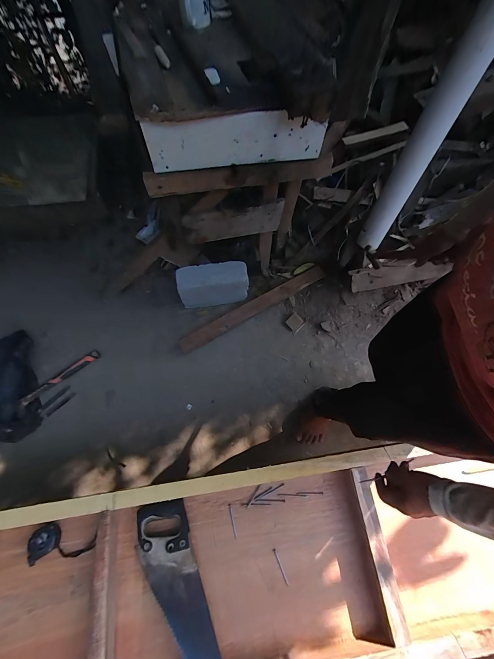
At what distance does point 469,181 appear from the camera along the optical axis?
1.143m

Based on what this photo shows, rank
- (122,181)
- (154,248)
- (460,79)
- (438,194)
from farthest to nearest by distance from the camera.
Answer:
(122,181) > (438,194) > (154,248) > (460,79)

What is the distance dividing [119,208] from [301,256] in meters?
0.933

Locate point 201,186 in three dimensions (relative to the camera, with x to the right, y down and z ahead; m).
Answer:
(-0.126, -0.392, 0.765)

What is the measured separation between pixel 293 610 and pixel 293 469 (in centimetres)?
29.3

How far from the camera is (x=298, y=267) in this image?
1.261 metres

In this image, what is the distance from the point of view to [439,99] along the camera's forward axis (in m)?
0.723

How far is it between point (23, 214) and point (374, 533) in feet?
5.641

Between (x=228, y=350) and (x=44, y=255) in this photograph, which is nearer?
(x=228, y=350)

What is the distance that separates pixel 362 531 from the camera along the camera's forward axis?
0.690m

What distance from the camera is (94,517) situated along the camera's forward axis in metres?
0.662

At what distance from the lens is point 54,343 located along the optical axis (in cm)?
113.1

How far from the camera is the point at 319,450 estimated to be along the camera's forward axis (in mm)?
1053

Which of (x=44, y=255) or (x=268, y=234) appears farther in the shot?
(x=44, y=255)

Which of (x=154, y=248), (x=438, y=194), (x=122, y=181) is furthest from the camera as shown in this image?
(x=122, y=181)

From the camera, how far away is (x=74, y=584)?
25.46 inches

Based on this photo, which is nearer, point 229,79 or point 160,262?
point 229,79

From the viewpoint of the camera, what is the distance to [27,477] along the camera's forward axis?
968mm

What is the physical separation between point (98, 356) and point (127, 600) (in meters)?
0.817

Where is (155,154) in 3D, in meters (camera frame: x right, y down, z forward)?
(-0.223, -0.428, 0.683)

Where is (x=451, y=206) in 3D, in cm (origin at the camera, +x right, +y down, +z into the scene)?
(76.5, -46.1, 104.4)

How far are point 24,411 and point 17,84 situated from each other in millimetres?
1697

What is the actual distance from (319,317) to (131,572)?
3.441ft
